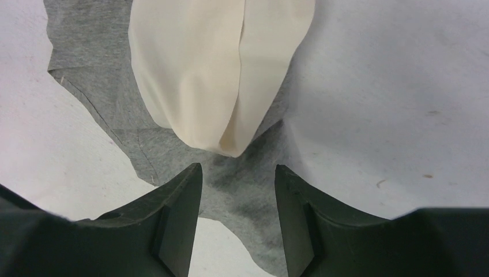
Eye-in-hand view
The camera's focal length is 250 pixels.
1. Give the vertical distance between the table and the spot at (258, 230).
Its height is 36 millimeters.
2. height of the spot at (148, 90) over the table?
It's 26 millimeters up.
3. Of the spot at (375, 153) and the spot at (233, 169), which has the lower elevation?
The spot at (375, 153) is lower.
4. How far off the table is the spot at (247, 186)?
Its height is 26 millimeters.
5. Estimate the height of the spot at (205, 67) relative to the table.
It's 20 millimeters up.
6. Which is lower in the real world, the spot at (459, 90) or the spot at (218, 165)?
The spot at (459, 90) is lower.
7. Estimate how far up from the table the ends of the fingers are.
The drop is 42 millimeters.
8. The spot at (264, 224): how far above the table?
Its height is 33 millimeters.
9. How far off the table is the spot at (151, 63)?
It's 25 millimeters up.
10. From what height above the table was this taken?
The camera is at 156 millimeters.
